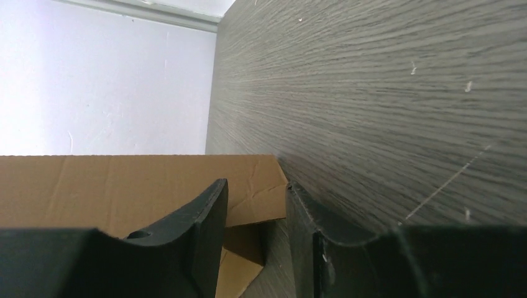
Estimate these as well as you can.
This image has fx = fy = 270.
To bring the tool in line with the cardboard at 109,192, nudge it left.
